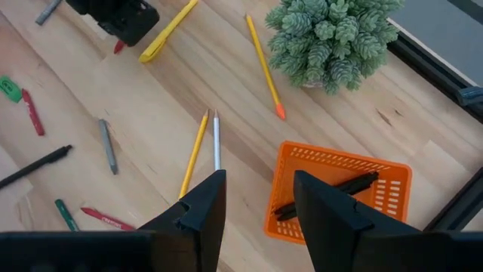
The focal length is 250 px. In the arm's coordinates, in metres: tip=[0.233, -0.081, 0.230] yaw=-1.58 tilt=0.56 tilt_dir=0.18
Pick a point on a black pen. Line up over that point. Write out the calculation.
Black pen: at (61, 152)
Spot straight below the gripper: (267, 183)
Gap right in the picture ≈ -0.311 m
Gap up in the picture ≈ 0.044 m
Picture right, in the arm's axes = (cos(yaw), sin(yaw)) = (cos(-1.58), sin(-1.58)) = (-0.009, -1.000)
Picture up, in the arm's axes = (-sin(yaw), cos(yaw)) = (1.000, -0.009)
Move = gap right · picture right + gap up · picture up = -0.311 · (-0.009, -1.000) + 0.044 · (1.000, -0.009) = (0.047, 0.311) m
Goal = tip + move = (0.233, -0.081) + (0.047, 0.311) = (0.280, 0.230) m
Length of the move = √(0.047² + 0.311²) = 0.315 m
Already lined up (within 0.02 m)? 0.315 ≥ 0.02, so no
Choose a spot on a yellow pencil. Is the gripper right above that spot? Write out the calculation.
Yellow pencil: at (193, 157)
Spot straight below the gripper: (267, 183)
Gap right in the picture ≈ -0.106 m
Gap up in the picture ≈ 0.036 m
Picture right, in the arm's axes = (cos(yaw), sin(yaw)) = (cos(-1.58), sin(-1.58)) = (-0.009, -1.000)
Picture up, in the arm's axes = (-sin(yaw), cos(yaw)) = (1.000, -0.009)
Move = gap right · picture right + gap up · picture up = -0.106 · (-0.009, -1.000) + 0.036 · (1.000, -0.009) = (0.037, 0.106) m
Goal = tip + move = (0.233, -0.081) + (0.037, 0.106) = (0.270, 0.025) m
Length of the move = √(0.037² + 0.106²) = 0.112 m
Lined up (within 0.02 m)? 0.112 ≥ 0.02, so no
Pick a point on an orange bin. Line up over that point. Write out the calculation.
Orange bin: at (334, 165)
Spot straight below the gripper: (267, 183)
Gap right in the picture ≈ 0.092 m
Gap up in the picture ≈ 0.024 m
Picture right, in the arm's axes = (cos(yaw), sin(yaw)) = (cos(-1.58), sin(-1.58)) = (-0.009, -1.000)
Picture up, in the arm's axes = (-sin(yaw), cos(yaw)) = (1.000, -0.009)
Move = gap right · picture right + gap up · picture up = 0.092 · (-0.009, -1.000) + 0.024 · (1.000, -0.009) = (0.023, -0.092) m
Goal = tip + move = (0.233, -0.081) + (0.023, -0.092) = (0.256, -0.173) m
Length of the move = √(0.023² + (-0.092)²) = 0.095 m
Already lined up (within 0.02 m)? 0.095 ≥ 0.02, so no
